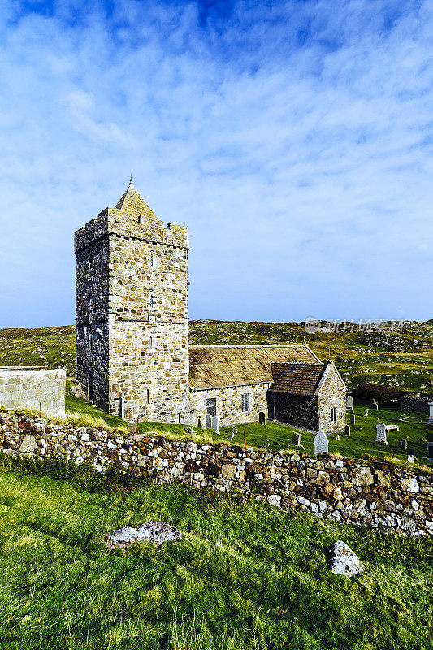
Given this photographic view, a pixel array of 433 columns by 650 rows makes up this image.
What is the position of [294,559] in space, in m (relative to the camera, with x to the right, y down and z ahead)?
(1.70, 5.10, 6.89)

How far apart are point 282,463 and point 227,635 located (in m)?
5.20

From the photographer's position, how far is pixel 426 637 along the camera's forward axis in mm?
5430

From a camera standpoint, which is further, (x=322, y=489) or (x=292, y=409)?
(x=292, y=409)

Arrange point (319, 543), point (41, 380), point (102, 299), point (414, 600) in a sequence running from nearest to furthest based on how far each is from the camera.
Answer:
point (414, 600) → point (319, 543) → point (41, 380) → point (102, 299)

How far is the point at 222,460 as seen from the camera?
9.80 metres

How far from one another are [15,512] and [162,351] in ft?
46.5

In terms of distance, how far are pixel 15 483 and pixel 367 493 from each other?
9.87 meters

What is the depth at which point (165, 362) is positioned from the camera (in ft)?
70.5

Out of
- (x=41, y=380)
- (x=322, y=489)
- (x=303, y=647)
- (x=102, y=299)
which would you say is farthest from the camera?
(x=102, y=299)

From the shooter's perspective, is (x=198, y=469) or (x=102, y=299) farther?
(x=102, y=299)

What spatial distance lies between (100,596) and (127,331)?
1567 cm

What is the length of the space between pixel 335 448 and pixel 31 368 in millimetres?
18652

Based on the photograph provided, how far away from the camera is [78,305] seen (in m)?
22.7

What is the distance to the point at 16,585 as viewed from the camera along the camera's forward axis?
520cm

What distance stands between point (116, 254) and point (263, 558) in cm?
1726

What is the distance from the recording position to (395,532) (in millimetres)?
8430

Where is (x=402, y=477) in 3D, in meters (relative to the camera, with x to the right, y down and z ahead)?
(5.18, 4.24, 8.83)

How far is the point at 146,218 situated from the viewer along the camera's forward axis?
2088cm

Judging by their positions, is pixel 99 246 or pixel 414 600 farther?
pixel 99 246

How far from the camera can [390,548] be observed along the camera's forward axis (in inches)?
308

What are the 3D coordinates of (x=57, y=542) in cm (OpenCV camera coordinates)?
(-323, 441, 643)

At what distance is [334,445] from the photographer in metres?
20.4
